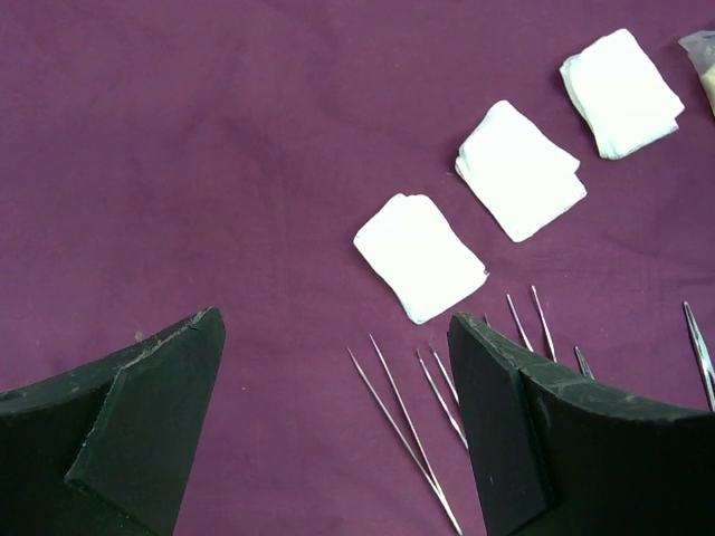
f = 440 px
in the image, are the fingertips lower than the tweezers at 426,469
No
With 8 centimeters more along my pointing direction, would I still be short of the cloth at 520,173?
Yes
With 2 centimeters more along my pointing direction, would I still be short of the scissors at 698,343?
Yes
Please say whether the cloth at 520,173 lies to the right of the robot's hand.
Yes
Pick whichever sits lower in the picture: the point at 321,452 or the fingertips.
The point at 321,452
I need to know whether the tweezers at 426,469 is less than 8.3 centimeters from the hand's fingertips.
No
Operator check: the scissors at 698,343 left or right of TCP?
Right
